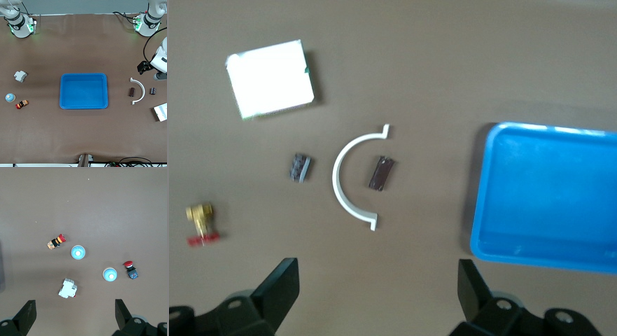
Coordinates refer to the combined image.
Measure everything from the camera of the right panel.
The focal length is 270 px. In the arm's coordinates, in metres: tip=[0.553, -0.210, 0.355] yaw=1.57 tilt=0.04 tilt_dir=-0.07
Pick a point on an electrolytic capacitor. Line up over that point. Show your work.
Electrolytic capacitor: at (299, 168)
Spot straight below the gripper: (390, 179)
Gap right in the picture ~ -0.166 m
Gap up in the picture ~ 0.028 m
Picture right, in the arm's axes = (cos(yaw), sin(yaw)) = (cos(1.57), sin(1.57)) = (0.001, 1.000)
Picture up, in the arm's axes = (-sin(yaw), cos(yaw)) = (-1.000, 0.001)
Move = gap right * picture right + gap up * picture up = -0.166 * (0.001, 1.000) + 0.028 * (-1.000, 0.001) = (-0.028, -0.166) m
Target = tip + move = (0.553, -0.210) + (-0.028, -0.166) = (0.525, -0.376) m
Length of the move = sqrt((-0.028)**2 + (-0.166)**2) = 0.168 m
Lined up already (within 0.02 m)? 0.168 >= 0.02, so no
